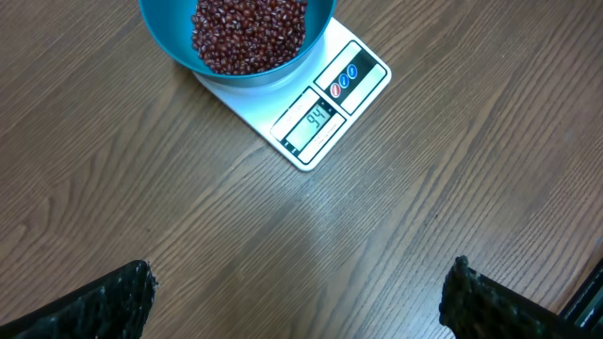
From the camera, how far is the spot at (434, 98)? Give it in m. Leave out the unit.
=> 0.355
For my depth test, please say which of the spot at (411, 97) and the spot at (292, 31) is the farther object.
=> spot at (411, 97)
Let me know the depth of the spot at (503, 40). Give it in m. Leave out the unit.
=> 0.367
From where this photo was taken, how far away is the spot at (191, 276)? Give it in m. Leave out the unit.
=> 0.322
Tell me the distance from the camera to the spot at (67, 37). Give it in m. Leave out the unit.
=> 0.351
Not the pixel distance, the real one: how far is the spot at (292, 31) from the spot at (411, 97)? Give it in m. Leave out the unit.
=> 0.155
